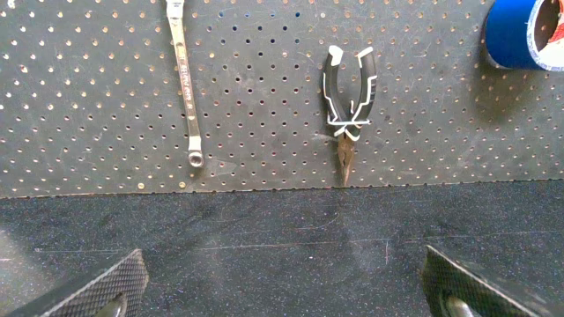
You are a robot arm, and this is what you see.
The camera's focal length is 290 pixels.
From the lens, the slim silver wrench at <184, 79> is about 12.0 inches away.
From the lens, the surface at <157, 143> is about 13.4 inches away.
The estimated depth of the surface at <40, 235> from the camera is 12.1 inches.
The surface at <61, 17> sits 10.9 inches from the camera.
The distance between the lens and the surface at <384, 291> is 9.9 inches.
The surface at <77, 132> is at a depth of 12.9 inches.
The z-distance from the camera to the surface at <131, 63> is 11.8 inches.
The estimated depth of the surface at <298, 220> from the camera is 12.9 inches.
